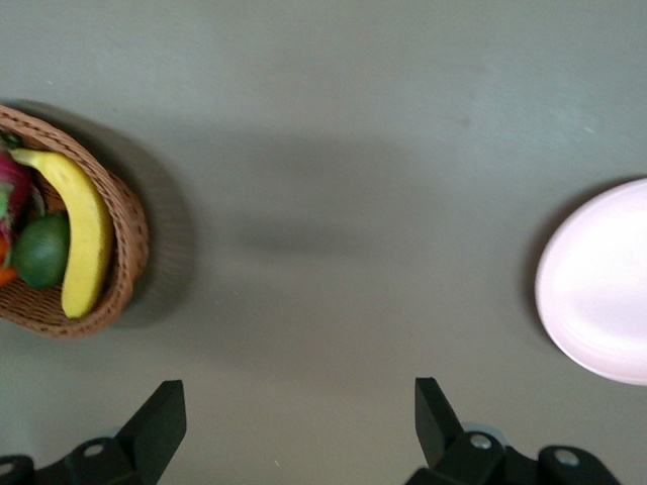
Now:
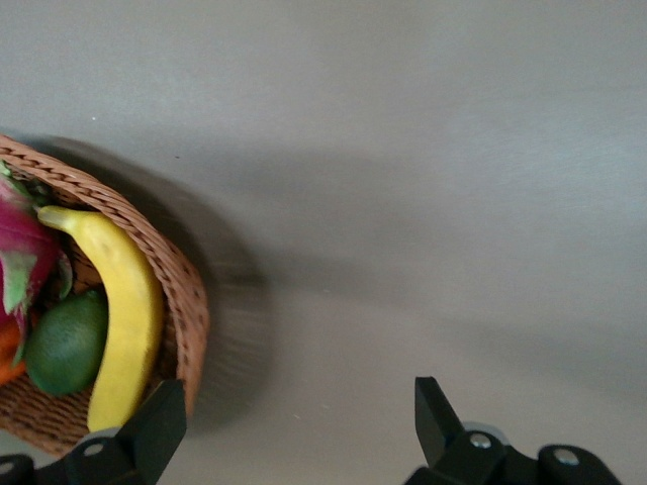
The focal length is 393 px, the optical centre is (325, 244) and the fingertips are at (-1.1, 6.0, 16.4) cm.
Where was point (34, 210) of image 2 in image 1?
[9, 152]
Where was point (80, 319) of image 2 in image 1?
[50, 230]
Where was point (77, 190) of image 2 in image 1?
[37, 133]
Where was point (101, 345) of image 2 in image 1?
[67, 249]
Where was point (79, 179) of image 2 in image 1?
[37, 125]
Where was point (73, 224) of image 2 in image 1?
[38, 161]
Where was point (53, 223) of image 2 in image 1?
[23, 161]
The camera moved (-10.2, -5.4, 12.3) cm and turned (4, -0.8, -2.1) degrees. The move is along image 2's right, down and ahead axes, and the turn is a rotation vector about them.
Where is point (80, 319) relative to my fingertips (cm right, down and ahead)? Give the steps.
In image 1: (50, 230)
Lens distortion: small
With the camera's turn undone = (50, 230) rotated by (-4, 0.8, 2.1) degrees = (59, 248)
Disparity in y = 248 − 319 = -71 px
Pixels from centre = 248 − 244 = 4 px
Depth = (focal length × move down − pixels from centre × move ahead) / disparity = (393 × (-5.4) − 4 × 12.3) / (-71) = (-2122.2 − 49.2) / (-71) = -2171.4 / (-71) = 30.6 cm
Right of the camera ≈ -19.4 cm
Down from the camera ≈ 6.0 cm
Offset = (right, down, depth) − fingertips = (-19.4, 6.0, 30.6) − (-1.1, 6.0, 16.4) = (-18.3, 0.0, 14.2) cm
Between the fingers? no
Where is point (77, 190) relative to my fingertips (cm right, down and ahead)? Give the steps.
In image 1: (37, 133)
Lens distortion: small
With the camera's turn undone = (37, 133) rotated by (-4, 0.8, 2.1) degrees = (54, 153)
Disparity in y = 153 − 190 = -37 px
Pixels from centre = 153 − 244 = -91 px
Depth = (focal length × move down − pixels from centre × move ahead) / disparity = (393 × (-5.4) − (-91) × 12.3) / (-37) = (-2122.2 − (-1119.3)) / (-37) = -1002.9 / (-37) = 27.1 cm
Right of the camera ≈ -17.4 cm
Down from the camera ≈ -3.7 cm
Offset = (right, down, depth) − fingertips = (-17.4, -3.7, 27.1) − (-1.1, 6.0, 16.4) = (-16.3, -9.7, 10.7) cm
Between the fingers? no
